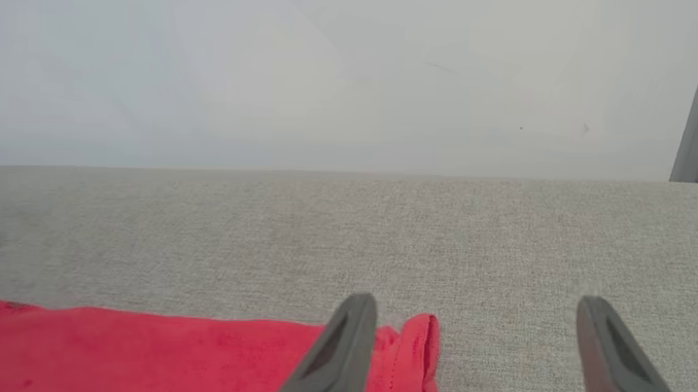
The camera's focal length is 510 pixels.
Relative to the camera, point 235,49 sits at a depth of 52.6cm.
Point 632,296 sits 23.8cm from the camera.
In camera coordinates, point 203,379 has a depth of 24.2cm.
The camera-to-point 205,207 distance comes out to 36.3cm.
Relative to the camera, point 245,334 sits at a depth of 25.7cm.
